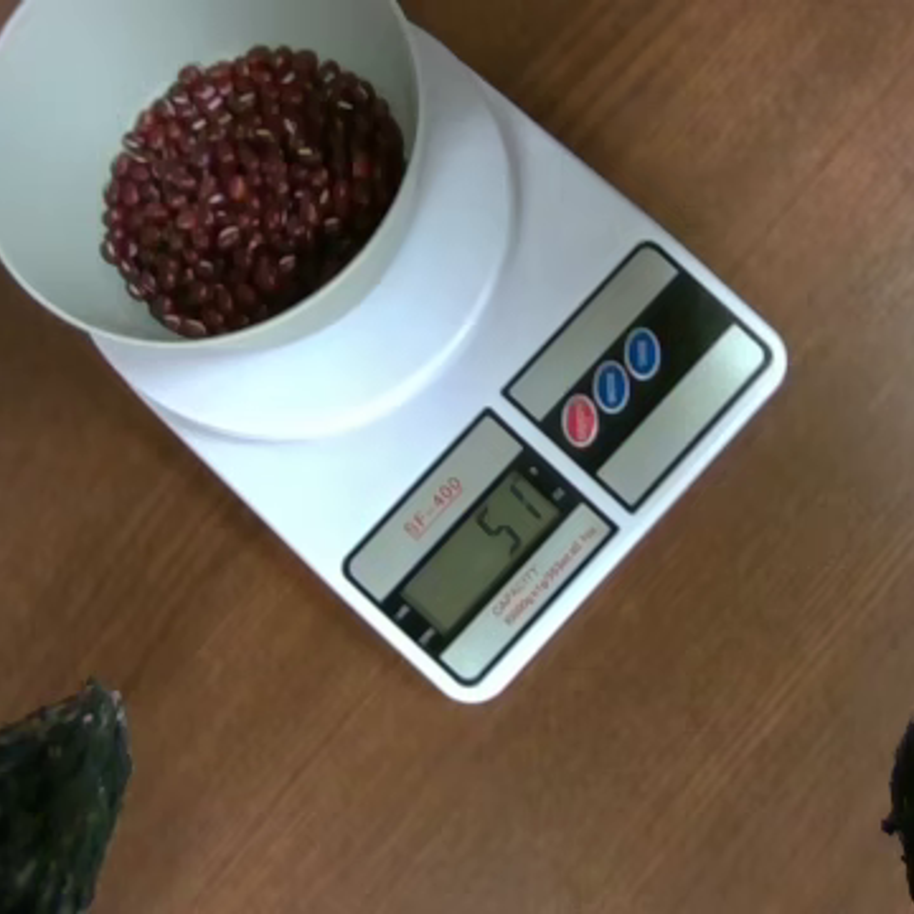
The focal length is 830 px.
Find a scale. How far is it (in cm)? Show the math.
Location: (463, 443)
Endpoints: (280, 534), (608, 187)
Apparent size = √((608 − 280)² + (534 − 187)²) = 477 px
Actual size ≈ 15.0 cm
Distance from the camera = focal length × actual size ÷ apparent size = 830 × 15.0 ÷ 477 = 26.1 cm
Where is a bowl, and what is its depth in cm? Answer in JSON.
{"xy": [85, 62], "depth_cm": 22.1}
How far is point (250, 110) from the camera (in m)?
0.239
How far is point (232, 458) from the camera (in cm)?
25.7
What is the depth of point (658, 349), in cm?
25.8
